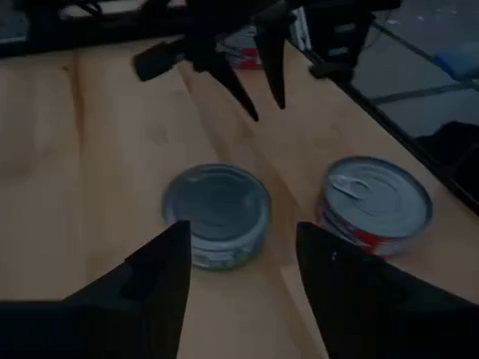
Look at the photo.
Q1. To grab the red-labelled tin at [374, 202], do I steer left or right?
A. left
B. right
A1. B

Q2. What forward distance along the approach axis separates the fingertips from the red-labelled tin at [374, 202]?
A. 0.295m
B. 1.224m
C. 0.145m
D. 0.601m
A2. C

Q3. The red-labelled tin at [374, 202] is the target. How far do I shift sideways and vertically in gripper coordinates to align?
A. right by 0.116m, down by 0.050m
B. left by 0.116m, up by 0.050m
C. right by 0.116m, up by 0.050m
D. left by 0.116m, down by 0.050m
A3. A

